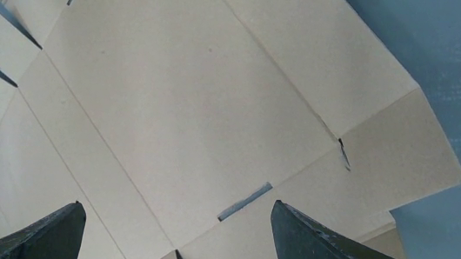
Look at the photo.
**Question:** What's the along-axis gap between the gripper tips and the box at (197, 79)? Round it. Reply in plain English.
**Answer:** 15 cm or so.

**Question:** Is the box at (197, 79) found on the right side of the jaws from the camera's view? (Y/N)
**Answer:** Y.

